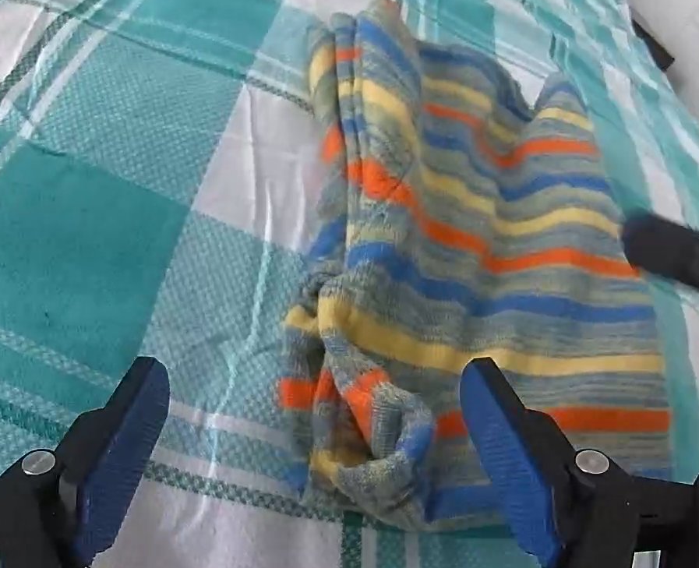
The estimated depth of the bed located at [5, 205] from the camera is 129 millimeters.
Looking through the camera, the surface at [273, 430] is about 141 millimeters away.
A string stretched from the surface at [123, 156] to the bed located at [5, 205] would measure 49 millimeters.
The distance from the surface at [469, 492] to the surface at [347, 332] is 67 millimeters.
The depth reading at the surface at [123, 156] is 160 millimeters.
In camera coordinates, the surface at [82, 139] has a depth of 154 millimeters.
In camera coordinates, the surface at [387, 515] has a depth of 138 millimeters.
